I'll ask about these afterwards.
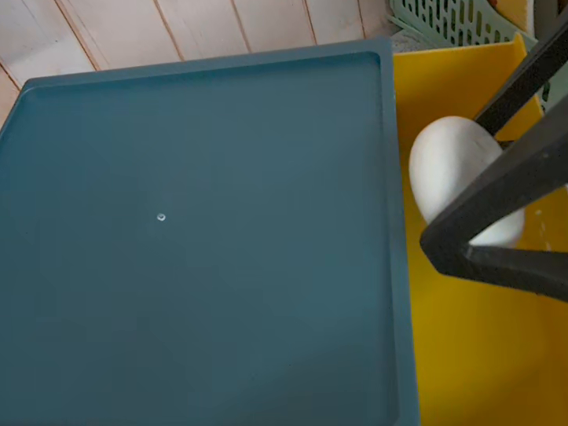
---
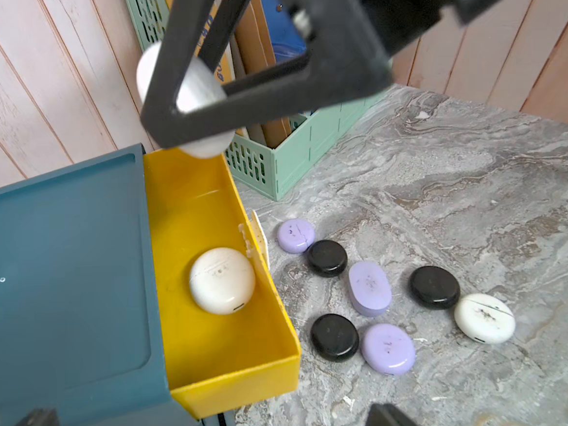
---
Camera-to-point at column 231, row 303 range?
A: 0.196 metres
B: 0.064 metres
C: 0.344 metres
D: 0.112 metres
A: 0.196 metres
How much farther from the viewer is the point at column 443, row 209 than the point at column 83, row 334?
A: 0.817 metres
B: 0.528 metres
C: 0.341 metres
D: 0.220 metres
C: 0.341 metres
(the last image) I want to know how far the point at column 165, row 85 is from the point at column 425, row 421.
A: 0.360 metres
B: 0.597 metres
A: 0.360 metres
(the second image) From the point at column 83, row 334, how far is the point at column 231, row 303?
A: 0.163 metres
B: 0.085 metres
B: 0.085 metres
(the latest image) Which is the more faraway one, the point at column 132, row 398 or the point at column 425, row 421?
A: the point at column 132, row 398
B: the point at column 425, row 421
B: the point at column 425, row 421
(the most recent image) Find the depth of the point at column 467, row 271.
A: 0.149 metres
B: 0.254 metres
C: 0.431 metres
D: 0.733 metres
C: 0.431 metres
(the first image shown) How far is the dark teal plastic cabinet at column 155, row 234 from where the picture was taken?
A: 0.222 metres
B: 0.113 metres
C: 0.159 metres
A: 0.222 metres
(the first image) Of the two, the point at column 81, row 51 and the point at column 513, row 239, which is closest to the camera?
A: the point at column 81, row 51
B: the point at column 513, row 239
B: the point at column 513, row 239
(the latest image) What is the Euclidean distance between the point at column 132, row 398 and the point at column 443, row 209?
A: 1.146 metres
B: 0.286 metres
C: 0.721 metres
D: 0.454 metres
D: 0.454 metres
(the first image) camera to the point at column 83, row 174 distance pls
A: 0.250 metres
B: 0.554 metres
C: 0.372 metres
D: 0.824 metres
A: 0.250 metres
